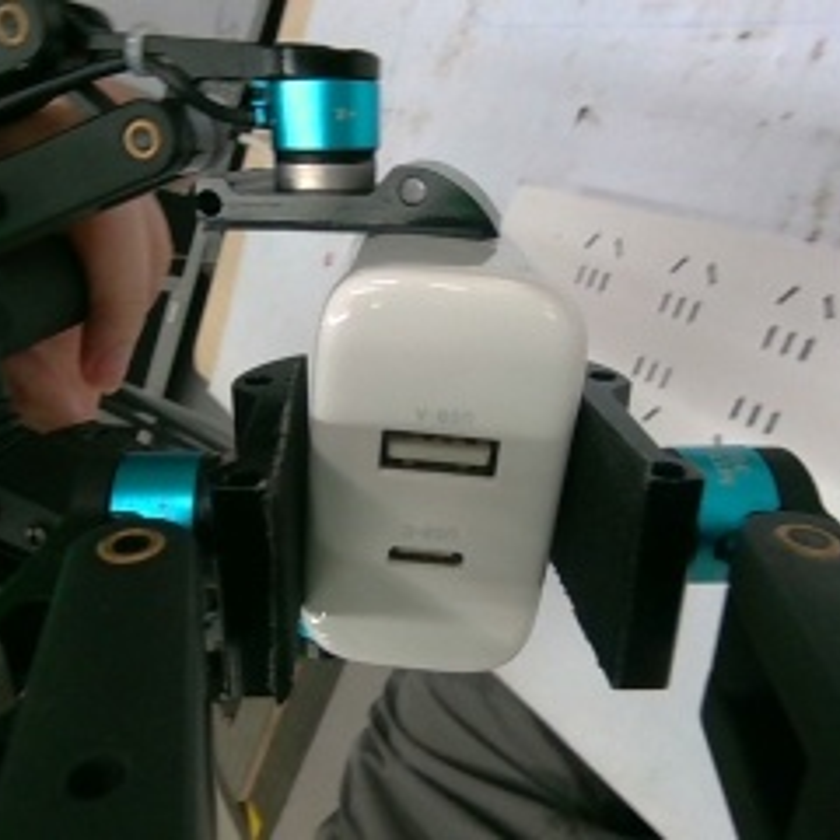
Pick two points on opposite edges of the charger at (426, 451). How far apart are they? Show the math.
Physical span ~ 3.2 cm
Edges: (310, 437), (563, 469)
Span in pixels = sqrt((563 - 310)**2 + (469 - 437)**2) = 255 px
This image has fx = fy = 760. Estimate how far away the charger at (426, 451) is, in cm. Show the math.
Distance = focal length * physical span / span in pixels = 760 * 3.2 / 255 = 9.5 cm
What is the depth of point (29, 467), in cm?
13.4
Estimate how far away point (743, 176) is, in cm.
28.9
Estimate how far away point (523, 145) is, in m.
0.383
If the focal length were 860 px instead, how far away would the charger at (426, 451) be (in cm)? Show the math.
Distance = focal length * physical span / span in pixels = 860 * 3.2 / 255 = 10.8 cm
